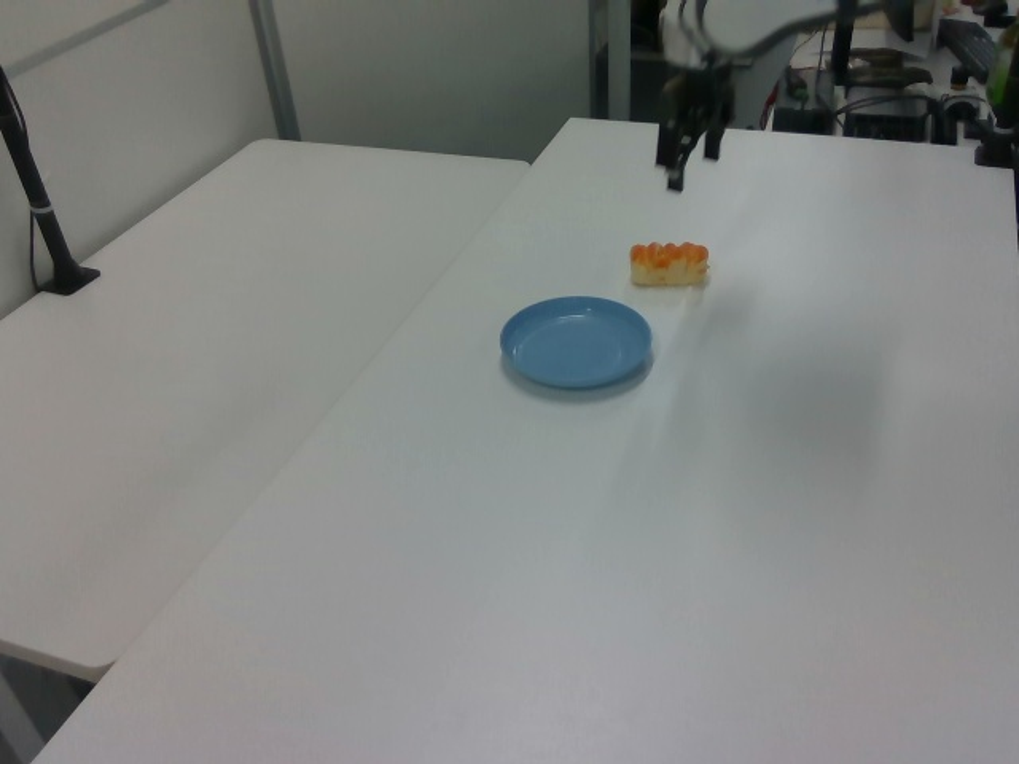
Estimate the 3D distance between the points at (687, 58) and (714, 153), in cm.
19.2
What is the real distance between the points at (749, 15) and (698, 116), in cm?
23.8
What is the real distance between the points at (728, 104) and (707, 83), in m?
0.111
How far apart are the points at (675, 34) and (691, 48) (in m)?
0.025
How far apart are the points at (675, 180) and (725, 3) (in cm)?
28.9
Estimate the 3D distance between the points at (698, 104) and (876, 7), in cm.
28.1
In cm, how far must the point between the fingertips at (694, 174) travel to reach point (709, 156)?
4.3
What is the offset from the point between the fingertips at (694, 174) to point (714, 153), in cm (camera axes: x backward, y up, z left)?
-1.5, 3.1, -2.8
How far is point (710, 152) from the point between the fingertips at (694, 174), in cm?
4.5
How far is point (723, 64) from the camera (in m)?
1.161
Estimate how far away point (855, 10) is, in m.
0.930
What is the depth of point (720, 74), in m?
1.153
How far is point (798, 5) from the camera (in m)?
0.948
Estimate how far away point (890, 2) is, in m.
0.913
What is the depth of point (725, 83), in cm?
116.9
